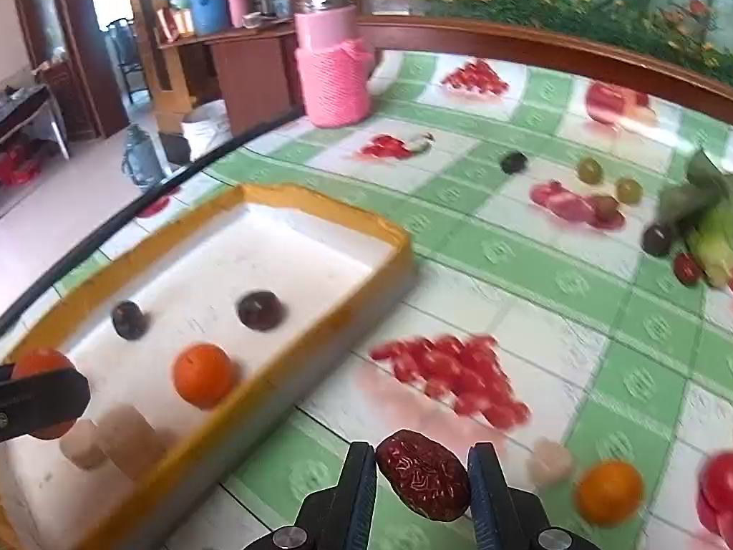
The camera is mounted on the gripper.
Q1. which direction in depth does the leafy green vegetable travel to get to the pink jar: farther from the camera or closer to it?
A1. farther

Q2. Is the pink jar positioned on the right or on the left of the leafy green vegetable, as seen in the image?
A2. left

Q3. Assuming the red tomato at (726, 481) stays put, should the dark plum be carried down or up in the picture to reach it?
A3. down

Q4. For the dark plum to end up horizontally centred in the image, which way sideways does it need to move?
A4. left

Q5. Is the leafy green vegetable at a larger or smaller distance from the camera than the red tomato at (726, 481)? Say farther or closer.
A5. farther

